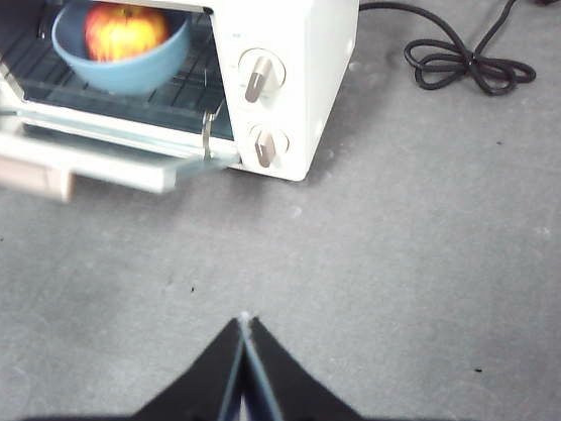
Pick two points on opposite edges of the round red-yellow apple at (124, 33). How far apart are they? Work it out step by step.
Physical size ≈ 7.4 cm
Endpoints: (85, 33), (170, 33)
Size in the image = 170 - 85 = 85 px
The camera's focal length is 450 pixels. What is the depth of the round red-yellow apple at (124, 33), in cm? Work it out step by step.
Depth = focal length * physical size / size in the image = 450 * 7.4 / 85 = 39.2 cm
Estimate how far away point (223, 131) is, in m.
0.445
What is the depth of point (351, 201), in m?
0.454
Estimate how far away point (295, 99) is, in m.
0.353
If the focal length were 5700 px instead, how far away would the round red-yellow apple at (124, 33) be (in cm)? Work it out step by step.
Depth = focal length * physical size / size in the image = 5700 * 7.4 / 85 = 496.2 cm
